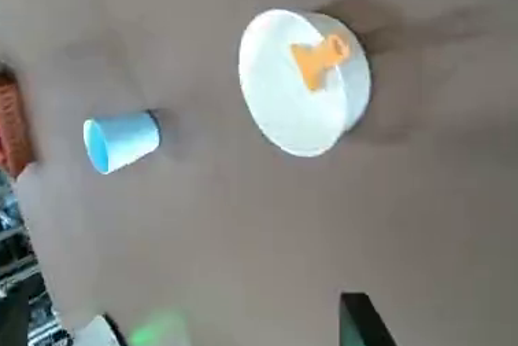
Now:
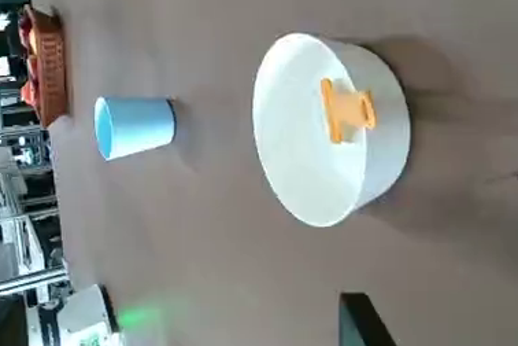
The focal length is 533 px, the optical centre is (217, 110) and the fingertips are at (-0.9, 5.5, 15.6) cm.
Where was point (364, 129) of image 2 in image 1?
[337, 65]
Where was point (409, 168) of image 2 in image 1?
[374, 94]
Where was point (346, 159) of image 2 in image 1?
[323, 102]
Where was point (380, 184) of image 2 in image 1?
[357, 107]
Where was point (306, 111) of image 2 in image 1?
[283, 74]
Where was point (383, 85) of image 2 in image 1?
[343, 32]
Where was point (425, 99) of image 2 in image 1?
[374, 38]
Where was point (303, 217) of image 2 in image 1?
[301, 152]
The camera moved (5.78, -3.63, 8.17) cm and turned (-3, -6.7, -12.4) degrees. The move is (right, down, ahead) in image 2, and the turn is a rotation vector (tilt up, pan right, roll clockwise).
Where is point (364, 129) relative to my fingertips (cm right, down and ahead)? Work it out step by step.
Same point in image 1: (337, 65)
Lens distortion: small
Without the rotation = (337, 65) rotated by (3, 6.7, 12.4) degrees = (415, 70)
Shift in y = 70 - 129 = -59 px
Pixels from centre = 70 - 110 = -40 px
Depth = (focal length × move down - pixels from centre × move ahead) / shift = (533 × (-3.63) - (-40) × 8.17) / (-59) = (-1934.79 - (-326.8)) / (-59) = -1607.99 / (-59) = 27.3 cm
Right of the camera = (x - centre x) × depth / focal length = (364 - 217) × 27.3 / 533 = 7.5 cm
Down from the camera = (y - centre y) × depth / focal length = (129 - 110) × 27.3 / 533 = 1.0 cm
Offset = (right, down, depth) - fingertips = (7.5, 1.0, 27.3) - (-0.9, 5.5, 15.6) = (8.4, -4.5, 11.7) cm
Is that point where the fingertips would close? no
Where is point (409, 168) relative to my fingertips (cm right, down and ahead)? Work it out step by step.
Same point in image 1: (374, 94)
Lens distortion: small
Without the rotation = (374, 94) rotated by (3, 6.7, 12.4) degrees = (447, 107)
Shift in y = 107 - 168 = -61 px
Pixels from centre = 107 - 110 = -3 px
Depth = (focal length × move down - pixels from centre × move ahead) / shift = (533 × (-3.63) - (-3) × 8.17) / (-61) = (-1934.79 - (-24.51)) / (-61) = -1910.28 / (-61) = 31.3 cm
Right of the camera = (x - centre x) × depth / focal length = (409 - 217) × 31.3 / 533 = 11.3 cm
Down from the camera = (y - centre y) × depth / focal length = (168 - 110) × 31.3 / 533 = 3.4 cm
Offset = (right, down, depth) - fingertips = (11.3, 3.4, 31.3) - (-0.9, 5.5, 15.6) = (12.2, -2.1, 15.7) cm
Is that point where the fingertips would close? no
